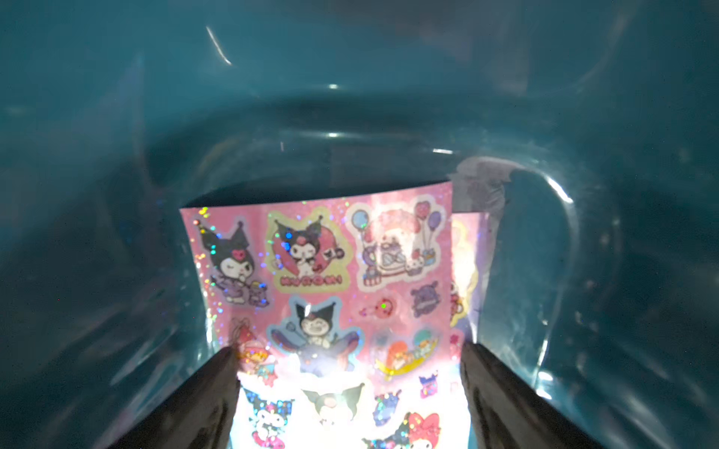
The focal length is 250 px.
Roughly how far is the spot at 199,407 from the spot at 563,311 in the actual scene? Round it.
5in

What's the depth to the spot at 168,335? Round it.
3in

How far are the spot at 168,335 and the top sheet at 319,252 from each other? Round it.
2in

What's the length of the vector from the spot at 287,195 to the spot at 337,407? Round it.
3in

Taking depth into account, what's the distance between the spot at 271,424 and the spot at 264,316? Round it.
2in

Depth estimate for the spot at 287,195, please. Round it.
3in

